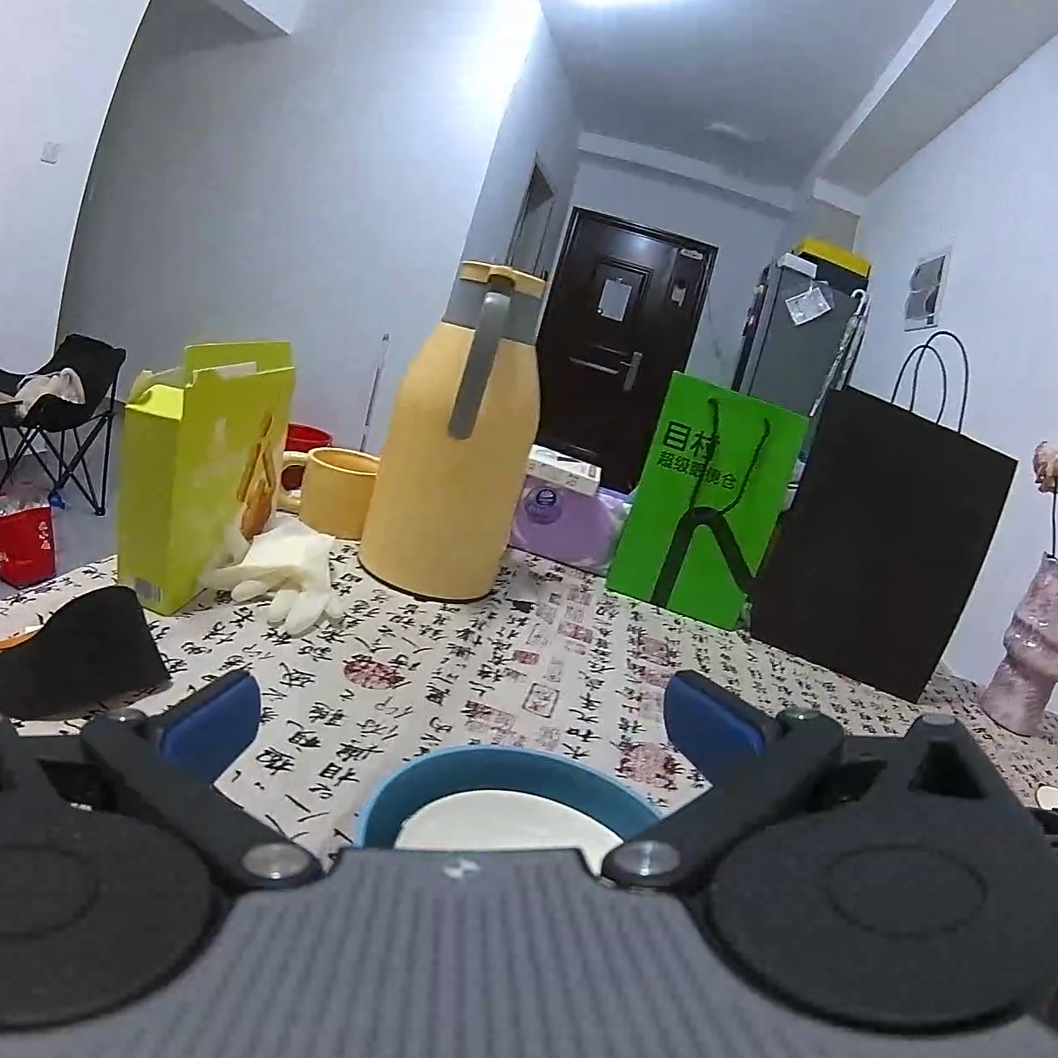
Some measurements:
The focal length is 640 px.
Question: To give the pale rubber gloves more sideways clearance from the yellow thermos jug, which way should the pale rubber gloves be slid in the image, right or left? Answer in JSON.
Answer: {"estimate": "left"}

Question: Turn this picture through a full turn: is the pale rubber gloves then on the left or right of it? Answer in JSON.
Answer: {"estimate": "left"}

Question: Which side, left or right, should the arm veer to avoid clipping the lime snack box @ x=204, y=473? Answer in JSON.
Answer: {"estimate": "right"}

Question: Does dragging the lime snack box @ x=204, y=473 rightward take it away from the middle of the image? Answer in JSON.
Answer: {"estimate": "no"}

